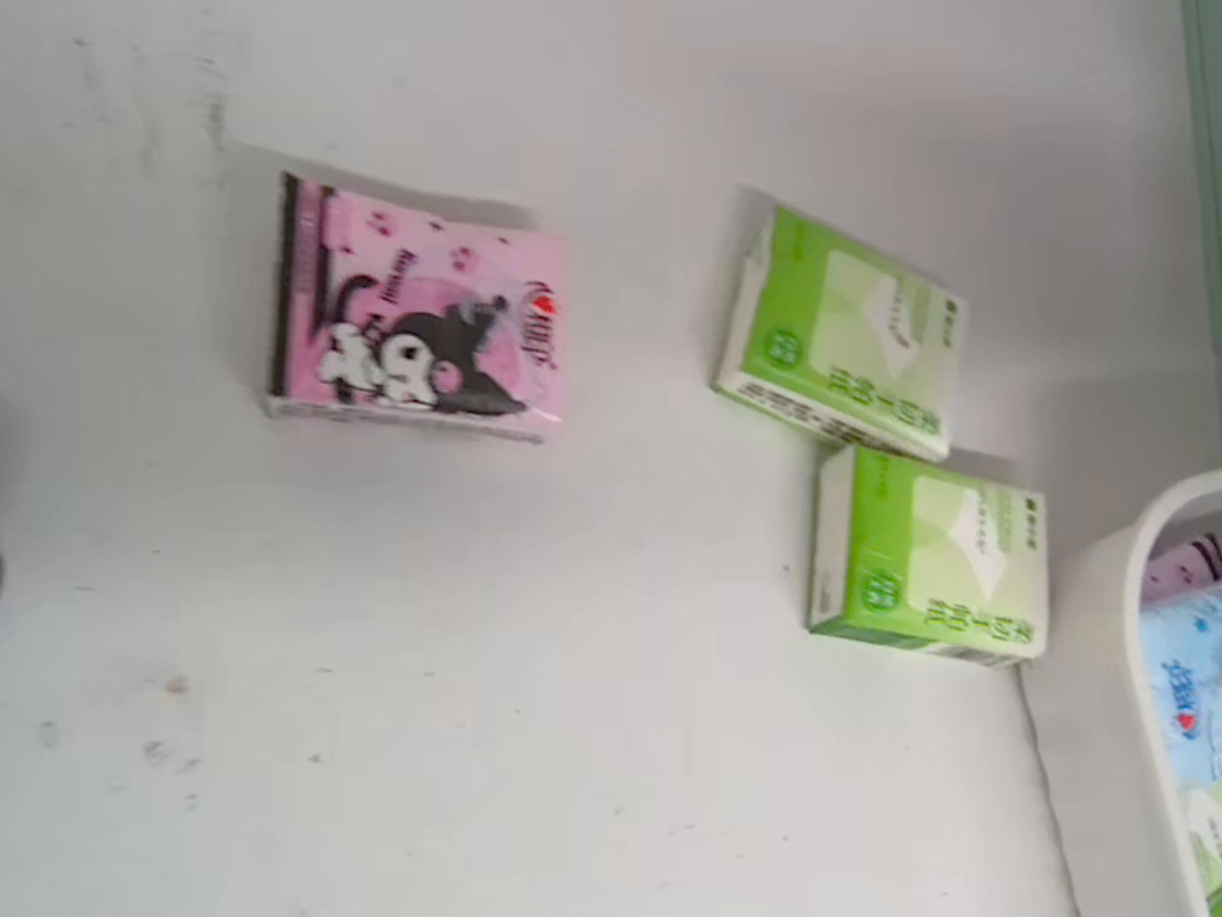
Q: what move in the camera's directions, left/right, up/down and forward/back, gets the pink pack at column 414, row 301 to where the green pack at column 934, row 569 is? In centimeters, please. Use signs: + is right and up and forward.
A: [14.1, -6.2, 5.2]
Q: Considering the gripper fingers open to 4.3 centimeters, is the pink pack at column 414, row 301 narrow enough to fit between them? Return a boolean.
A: false
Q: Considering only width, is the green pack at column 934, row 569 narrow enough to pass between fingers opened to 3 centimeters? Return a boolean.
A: false
